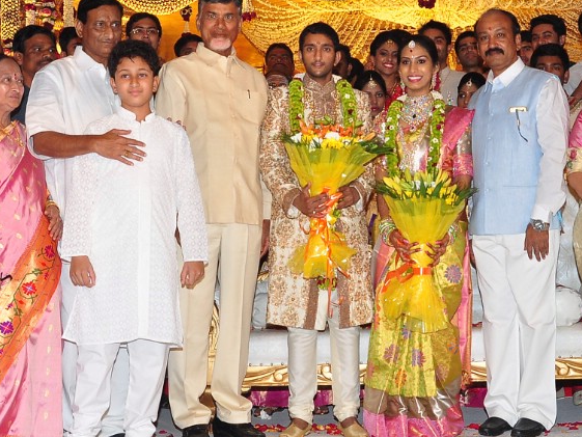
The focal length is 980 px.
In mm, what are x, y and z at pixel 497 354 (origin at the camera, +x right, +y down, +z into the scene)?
(847, 557, 4014)

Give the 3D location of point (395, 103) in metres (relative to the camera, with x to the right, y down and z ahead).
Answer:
(0.43, -0.47, 3.97)

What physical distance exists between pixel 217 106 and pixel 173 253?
667mm

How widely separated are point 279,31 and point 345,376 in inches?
252

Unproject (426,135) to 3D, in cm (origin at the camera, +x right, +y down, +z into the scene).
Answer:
(55, -33, 393)

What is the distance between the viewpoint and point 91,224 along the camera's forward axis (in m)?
3.66

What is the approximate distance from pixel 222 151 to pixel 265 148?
0.60 ft

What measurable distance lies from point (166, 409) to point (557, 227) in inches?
83.2

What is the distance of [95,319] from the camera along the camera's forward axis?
3.64m

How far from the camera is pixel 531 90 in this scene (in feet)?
13.0

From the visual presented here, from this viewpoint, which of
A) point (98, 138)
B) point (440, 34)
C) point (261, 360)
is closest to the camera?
point (98, 138)

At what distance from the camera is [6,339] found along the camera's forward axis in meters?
3.71

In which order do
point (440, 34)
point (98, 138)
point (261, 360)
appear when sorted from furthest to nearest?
point (440, 34) > point (261, 360) > point (98, 138)

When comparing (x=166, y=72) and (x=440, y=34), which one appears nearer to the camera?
(x=166, y=72)

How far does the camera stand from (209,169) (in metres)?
3.98

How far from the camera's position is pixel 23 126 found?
3925mm

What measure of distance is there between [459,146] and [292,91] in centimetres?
71

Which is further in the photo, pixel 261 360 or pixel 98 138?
pixel 261 360

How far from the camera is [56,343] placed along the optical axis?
150 inches

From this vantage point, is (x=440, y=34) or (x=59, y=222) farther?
(x=440, y=34)

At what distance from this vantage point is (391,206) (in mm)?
3832

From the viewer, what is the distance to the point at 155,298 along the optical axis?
364cm

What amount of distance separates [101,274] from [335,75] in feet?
6.45
